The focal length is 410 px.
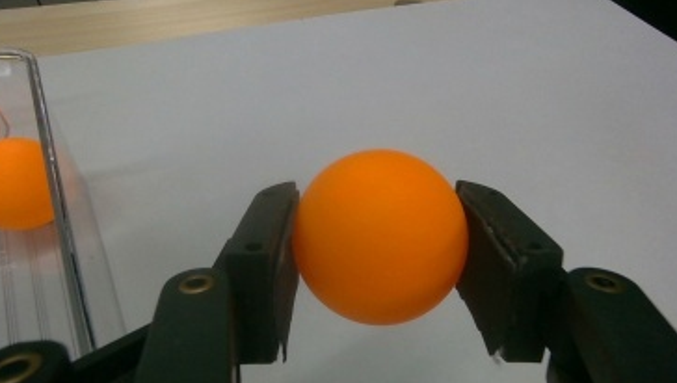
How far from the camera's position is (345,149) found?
0.26 meters

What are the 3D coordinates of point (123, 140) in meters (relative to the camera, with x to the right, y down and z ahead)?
(-0.122, -0.029, 0.227)

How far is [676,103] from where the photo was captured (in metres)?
0.37

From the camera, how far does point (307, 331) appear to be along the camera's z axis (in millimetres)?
182

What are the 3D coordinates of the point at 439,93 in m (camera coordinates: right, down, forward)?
(0.078, -0.075, 0.309)

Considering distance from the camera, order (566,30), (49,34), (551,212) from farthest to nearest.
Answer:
1. (566,30)
2. (49,34)
3. (551,212)

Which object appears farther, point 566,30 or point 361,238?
point 566,30

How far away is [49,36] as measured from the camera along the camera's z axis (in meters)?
0.30

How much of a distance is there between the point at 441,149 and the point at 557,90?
0.492 feet

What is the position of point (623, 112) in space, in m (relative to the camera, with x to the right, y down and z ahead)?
(0.243, -0.067, 0.342)

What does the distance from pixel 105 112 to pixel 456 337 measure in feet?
0.76

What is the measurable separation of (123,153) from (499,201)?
0.21m

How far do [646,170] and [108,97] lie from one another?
37.5cm

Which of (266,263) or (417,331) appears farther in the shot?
(417,331)

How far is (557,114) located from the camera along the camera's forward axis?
321 mm

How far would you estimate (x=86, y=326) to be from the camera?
10.0cm

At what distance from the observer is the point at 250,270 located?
69 mm

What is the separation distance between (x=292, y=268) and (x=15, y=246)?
165 mm

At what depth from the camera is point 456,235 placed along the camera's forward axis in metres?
0.07

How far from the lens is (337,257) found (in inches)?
2.78

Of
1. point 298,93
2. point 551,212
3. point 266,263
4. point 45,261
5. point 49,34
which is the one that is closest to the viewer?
point 266,263

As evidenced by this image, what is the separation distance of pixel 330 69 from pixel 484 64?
141 mm

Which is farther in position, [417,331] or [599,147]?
[599,147]
